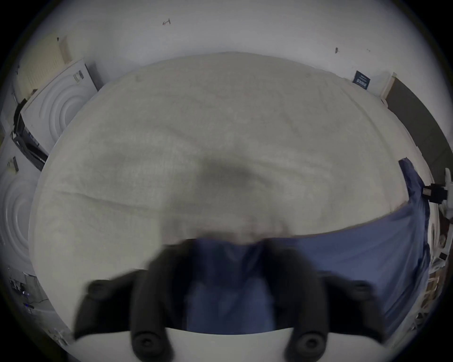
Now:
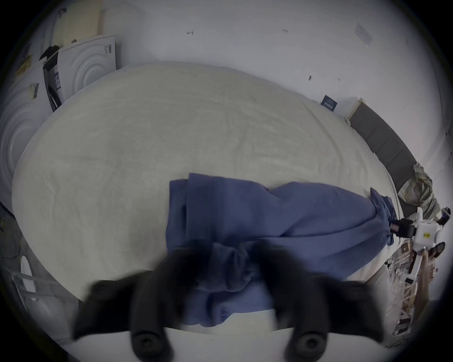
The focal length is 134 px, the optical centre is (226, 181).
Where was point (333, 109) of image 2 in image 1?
[366, 87]
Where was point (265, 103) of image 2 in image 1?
[308, 125]
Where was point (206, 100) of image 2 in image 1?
[177, 176]
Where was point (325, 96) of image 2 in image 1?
[357, 72]
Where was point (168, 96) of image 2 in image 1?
[113, 178]
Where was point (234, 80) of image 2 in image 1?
[239, 73]
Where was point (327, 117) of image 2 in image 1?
[372, 107]
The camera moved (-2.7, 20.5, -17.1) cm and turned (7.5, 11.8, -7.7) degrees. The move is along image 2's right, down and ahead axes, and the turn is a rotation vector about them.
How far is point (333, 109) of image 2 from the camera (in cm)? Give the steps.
Same point in image 1: (366, 87)
Lens distortion: too large to triangulate
Estimated depth ≈ 90.3 cm
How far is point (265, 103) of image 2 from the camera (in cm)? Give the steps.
Same point in image 1: (308, 125)
Lens distortion: too large to triangulate
Estimated depth ≈ 37.5 cm
